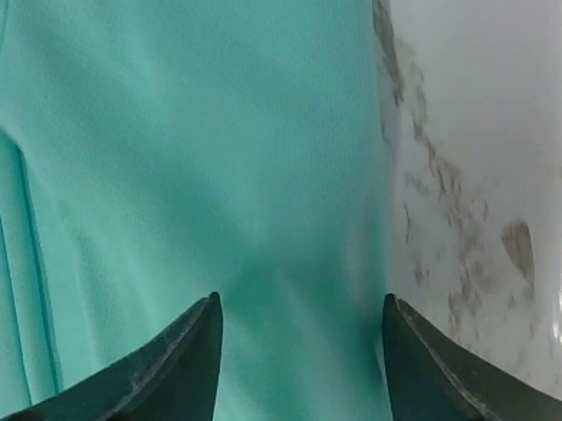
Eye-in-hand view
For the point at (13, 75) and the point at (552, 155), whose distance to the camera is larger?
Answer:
the point at (13, 75)
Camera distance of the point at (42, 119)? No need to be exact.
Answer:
about 165 millimetres
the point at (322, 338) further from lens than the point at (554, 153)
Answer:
yes
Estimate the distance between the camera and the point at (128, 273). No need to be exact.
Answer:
about 168 millimetres
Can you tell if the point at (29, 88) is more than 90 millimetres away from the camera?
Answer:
yes
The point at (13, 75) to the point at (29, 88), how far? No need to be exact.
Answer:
about 6 millimetres
